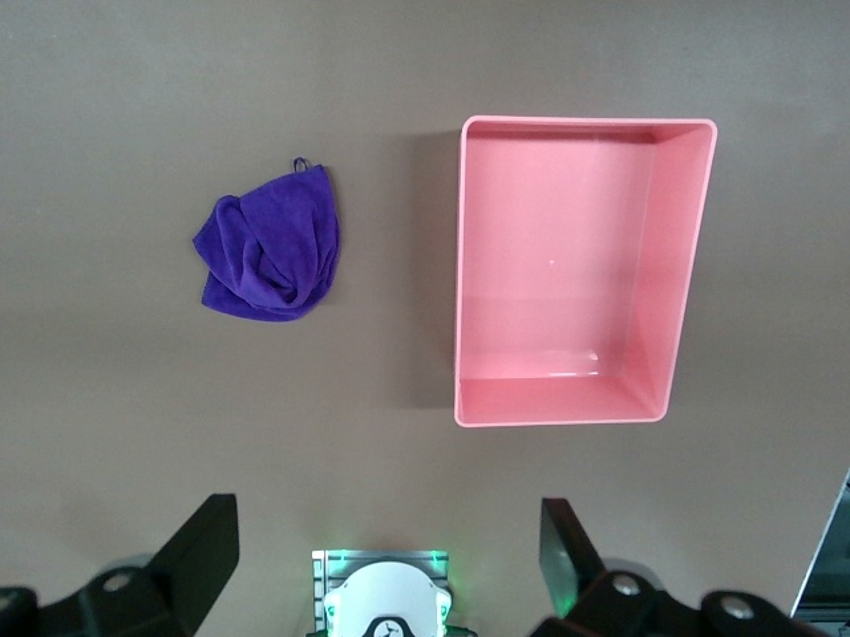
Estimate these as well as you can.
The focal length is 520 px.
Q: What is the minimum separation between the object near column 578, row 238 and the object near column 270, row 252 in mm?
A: 131
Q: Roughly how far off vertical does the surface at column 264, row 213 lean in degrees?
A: 72
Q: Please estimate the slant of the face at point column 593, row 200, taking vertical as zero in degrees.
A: 89
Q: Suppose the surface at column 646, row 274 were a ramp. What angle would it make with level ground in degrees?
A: 83
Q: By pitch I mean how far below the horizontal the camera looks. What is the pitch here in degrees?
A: 70
